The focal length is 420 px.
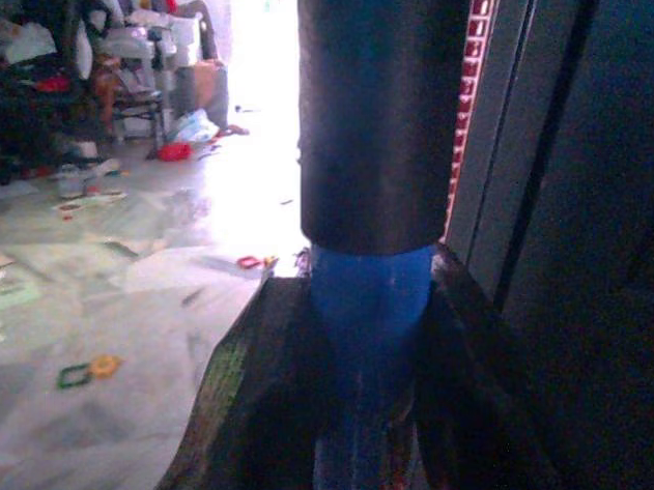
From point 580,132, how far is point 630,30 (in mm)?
103

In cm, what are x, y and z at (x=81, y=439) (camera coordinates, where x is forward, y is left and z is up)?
(94.1, 54.3, -43.0)

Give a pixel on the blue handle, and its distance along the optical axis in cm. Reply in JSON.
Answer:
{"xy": [369, 308], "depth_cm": 6.7}

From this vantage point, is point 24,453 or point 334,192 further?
point 24,453

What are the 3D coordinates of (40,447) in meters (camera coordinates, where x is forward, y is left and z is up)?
(0.920, 0.616, -0.435)

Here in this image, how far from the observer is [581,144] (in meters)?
0.48

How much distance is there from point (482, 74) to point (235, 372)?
0.47 meters

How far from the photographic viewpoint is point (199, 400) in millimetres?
71

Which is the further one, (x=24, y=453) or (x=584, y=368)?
(x=24, y=453)

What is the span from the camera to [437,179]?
0.209 feet

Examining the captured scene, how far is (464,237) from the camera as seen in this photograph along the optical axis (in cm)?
55.5

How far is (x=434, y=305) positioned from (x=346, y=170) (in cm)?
3.0

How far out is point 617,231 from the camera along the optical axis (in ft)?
1.60

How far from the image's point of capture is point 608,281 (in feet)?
1.68

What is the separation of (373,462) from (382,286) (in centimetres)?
4.0

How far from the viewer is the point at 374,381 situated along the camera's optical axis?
0.245ft

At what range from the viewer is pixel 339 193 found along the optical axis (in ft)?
0.20

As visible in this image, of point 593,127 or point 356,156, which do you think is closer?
point 356,156
